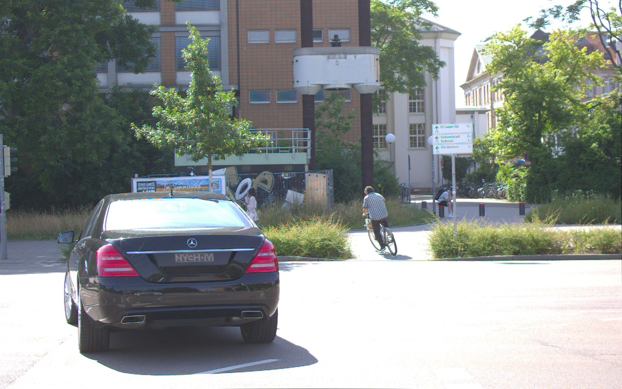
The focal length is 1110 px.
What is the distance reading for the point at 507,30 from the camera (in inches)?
2590

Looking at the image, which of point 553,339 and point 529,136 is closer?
point 553,339

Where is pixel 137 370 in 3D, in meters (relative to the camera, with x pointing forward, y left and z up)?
(9.43, 1.45, -1.52)

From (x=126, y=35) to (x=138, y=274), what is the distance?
38429mm

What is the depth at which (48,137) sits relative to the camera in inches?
1608

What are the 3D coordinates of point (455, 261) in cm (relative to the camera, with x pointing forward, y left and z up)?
(2715, -359, -172)

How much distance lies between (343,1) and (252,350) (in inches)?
2293

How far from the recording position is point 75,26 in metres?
41.0

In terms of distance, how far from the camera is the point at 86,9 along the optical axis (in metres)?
41.6

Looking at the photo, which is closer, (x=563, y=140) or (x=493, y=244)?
(x=493, y=244)

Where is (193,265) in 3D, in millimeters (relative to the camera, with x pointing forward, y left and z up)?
(9444, 981, -628)

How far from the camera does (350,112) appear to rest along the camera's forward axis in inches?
2647

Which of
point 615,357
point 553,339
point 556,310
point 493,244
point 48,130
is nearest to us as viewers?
point 615,357

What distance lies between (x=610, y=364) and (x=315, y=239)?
19446 millimetres

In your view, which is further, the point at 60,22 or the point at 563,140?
the point at 563,140

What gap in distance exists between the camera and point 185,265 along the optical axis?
9.35 metres

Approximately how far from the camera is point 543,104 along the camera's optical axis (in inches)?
2522

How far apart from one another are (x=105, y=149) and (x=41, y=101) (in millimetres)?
2872

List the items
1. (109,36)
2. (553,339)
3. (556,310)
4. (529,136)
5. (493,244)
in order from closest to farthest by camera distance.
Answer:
(553,339) < (556,310) < (493,244) < (109,36) < (529,136)

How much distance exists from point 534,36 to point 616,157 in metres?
11.1

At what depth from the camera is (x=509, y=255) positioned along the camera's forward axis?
2753 centimetres

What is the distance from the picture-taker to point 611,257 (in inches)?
1044

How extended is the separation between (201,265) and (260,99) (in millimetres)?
58022
